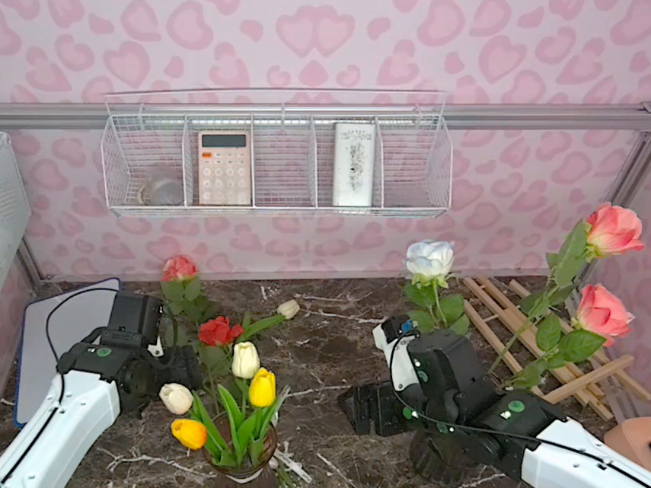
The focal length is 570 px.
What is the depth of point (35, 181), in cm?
109.3
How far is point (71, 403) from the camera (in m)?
0.552
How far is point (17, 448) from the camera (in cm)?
50.2
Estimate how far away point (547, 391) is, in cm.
101.7
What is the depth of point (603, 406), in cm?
101.3
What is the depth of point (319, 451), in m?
0.971
